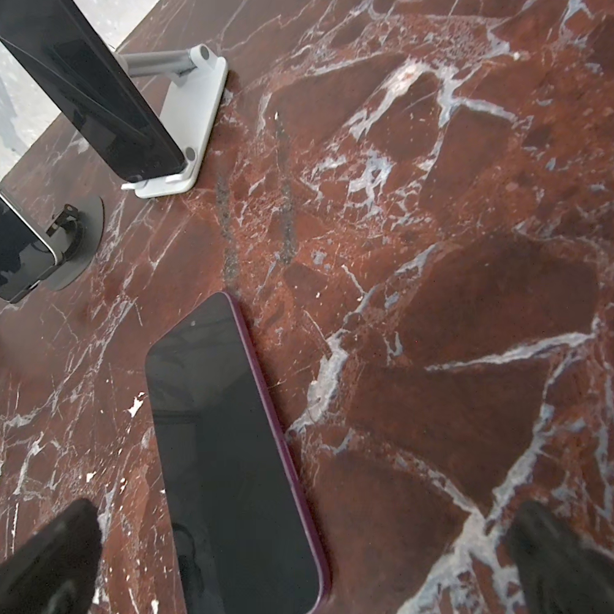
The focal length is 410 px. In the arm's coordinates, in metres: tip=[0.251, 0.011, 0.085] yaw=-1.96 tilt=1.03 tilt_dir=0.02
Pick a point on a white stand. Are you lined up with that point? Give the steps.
White stand: pixel (198, 71)
Where the gripper would land if it went straight down: (411, 507)
Gap right in the picture ≈ -0.130 m
Gap up in the picture ≈ 0.283 m
Picture right, in the arm's axes = (cos(yaw), sin(yaw)) = (cos(-1.96), sin(-1.96)) = (-0.379, -0.925)
Picture up, in the arm's axes = (-sin(yaw), cos(yaw)) = (0.925, -0.379)
Move = gap right × picture right + gap up × picture up = -0.130 × (-0.379, -0.925) + 0.283 × (0.925, -0.379) = (0.311, 0.013) m
Target = tip + move = (0.251, 0.011) + (0.311, 0.013) = (0.562, 0.024) m
Length of the move = √(0.311² + 0.013²) = 0.311 m
Lined up (within 0.02 m)? 0.311 ≥ 0.02, so no
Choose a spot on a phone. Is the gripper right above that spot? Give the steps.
Phone: pixel (251, 564)
Where the gripper would land if it went straight down: (411, 507)
Gap right in the picture ≈ -0.069 m
Gap up in the picture ≈ -0.021 m
Picture right, in the arm's axes = (cos(yaw), sin(yaw)) = (cos(-1.96), sin(-1.96)) = (-0.379, -0.925)
Picture up, in the arm's axes = (-sin(yaw), cos(yaw)) = (0.925, -0.379)
Move = gap right × picture right + gap up × picture up = -0.069 × (-0.379, -0.925) + (-0.021) × (0.925, -0.379) = (0.007, 0.072) m
Target = tip + move = (0.251, 0.011) + (0.007, 0.072) = (0.258, 0.083) m
Length of the move = √(0.007² + 0.072²) = 0.072 m
Lined up (within 0.02 m)? 0.072 ≥ 0.02, so no
